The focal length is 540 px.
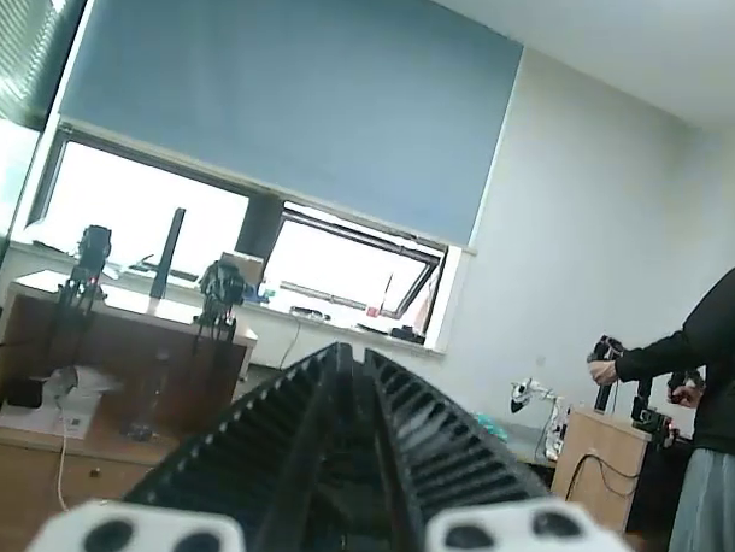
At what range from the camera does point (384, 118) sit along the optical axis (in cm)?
214.0

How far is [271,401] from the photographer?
0.355ft

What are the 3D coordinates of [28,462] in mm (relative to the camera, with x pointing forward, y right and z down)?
(1153, -708, 389)

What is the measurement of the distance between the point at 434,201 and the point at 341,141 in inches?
17.77

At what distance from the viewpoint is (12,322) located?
123.3 cm

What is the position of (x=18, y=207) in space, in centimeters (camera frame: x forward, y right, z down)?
(178.8, -112.1, -21.9)

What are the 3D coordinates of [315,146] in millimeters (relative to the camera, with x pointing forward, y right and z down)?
(2082, -199, -494)

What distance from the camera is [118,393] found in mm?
1330

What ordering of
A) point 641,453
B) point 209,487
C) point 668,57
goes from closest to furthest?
point 209,487, point 641,453, point 668,57

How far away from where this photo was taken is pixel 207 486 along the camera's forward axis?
0.086 meters

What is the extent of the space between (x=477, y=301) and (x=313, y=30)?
1.271 m

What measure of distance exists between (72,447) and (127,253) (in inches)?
35.32

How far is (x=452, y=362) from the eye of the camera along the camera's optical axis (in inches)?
92.61

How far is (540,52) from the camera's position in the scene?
233.1cm

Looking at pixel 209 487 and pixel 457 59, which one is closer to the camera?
pixel 209 487

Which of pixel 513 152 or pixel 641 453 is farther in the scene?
pixel 513 152

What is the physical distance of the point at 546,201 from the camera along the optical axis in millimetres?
2407

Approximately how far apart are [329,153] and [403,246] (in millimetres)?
474

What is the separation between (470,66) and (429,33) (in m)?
0.214

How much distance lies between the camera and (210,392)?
54.85 inches

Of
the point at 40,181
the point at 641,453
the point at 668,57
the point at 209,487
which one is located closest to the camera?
the point at 209,487

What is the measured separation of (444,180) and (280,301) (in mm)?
832

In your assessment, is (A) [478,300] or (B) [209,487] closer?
(B) [209,487]
